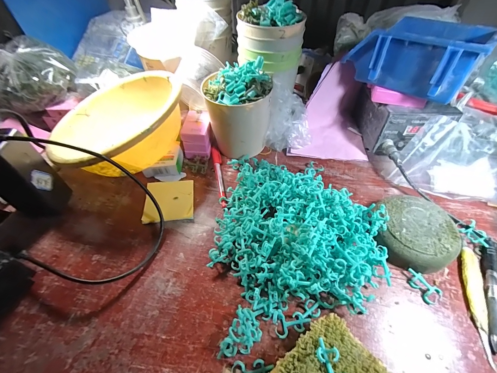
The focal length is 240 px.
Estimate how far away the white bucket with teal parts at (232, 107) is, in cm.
40.7
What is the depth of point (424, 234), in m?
0.305
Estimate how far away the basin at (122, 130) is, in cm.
41.6
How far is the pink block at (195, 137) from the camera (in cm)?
44.0
